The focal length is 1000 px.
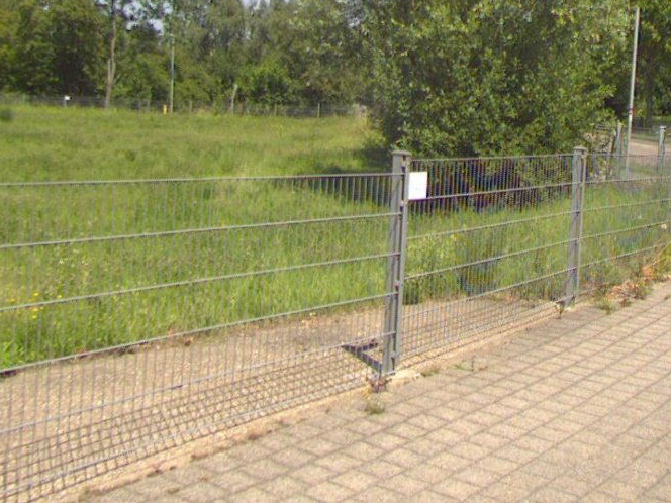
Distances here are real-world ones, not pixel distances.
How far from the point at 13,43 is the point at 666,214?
63626mm

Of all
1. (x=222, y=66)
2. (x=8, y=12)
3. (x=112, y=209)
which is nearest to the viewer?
(x=112, y=209)

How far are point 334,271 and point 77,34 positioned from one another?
57.4 metres

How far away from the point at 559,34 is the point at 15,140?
2081 centimetres

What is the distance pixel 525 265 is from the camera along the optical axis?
7906 mm

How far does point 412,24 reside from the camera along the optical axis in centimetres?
1767

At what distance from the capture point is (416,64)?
21.1m

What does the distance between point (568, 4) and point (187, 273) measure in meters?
12.8

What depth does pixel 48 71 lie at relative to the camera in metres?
67.0

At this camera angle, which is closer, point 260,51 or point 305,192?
point 305,192

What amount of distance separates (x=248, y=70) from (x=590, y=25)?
200ft

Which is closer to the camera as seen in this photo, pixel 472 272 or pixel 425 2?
pixel 472 272

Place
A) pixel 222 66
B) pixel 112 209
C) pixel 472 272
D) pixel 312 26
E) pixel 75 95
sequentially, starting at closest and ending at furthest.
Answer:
pixel 472 272 → pixel 112 209 → pixel 312 26 → pixel 75 95 → pixel 222 66

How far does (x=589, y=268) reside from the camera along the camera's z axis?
795 cm

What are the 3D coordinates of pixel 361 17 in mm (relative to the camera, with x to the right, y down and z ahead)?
(508, -4323, 18971)

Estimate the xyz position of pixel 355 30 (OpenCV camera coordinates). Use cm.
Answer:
(39, -407, 1894)

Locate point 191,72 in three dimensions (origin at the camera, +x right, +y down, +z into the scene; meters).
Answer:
(-11.23, -13.50, 77.98)

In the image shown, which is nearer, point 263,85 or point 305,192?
point 305,192

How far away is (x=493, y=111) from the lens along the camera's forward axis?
54.0 feet

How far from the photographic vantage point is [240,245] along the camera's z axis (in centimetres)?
1142

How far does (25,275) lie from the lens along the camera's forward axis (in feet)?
28.7

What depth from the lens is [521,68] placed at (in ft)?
55.2

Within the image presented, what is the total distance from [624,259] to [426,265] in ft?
6.92
